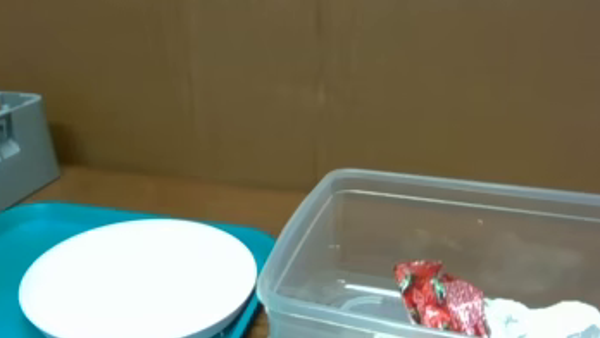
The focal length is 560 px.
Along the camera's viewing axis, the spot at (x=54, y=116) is 71.0 cm out.
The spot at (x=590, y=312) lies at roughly 36.2 cm from the camera.
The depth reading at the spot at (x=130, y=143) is 69.6 cm.
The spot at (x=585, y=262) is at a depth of 41.0 cm.
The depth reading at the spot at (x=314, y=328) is 27.1 cm.
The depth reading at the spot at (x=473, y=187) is 41.2 cm.
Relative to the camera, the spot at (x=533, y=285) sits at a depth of 42.7 cm.
